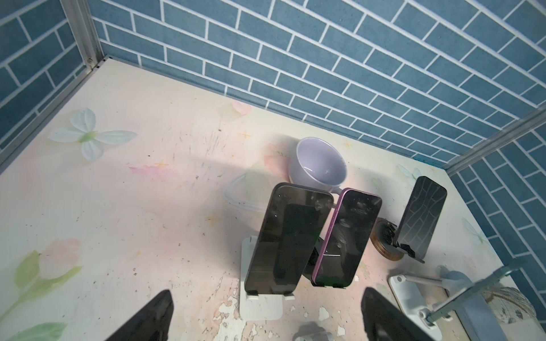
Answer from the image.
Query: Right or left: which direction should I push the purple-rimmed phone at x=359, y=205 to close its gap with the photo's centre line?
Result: left
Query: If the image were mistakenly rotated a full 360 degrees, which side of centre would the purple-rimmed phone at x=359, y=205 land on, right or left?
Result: right
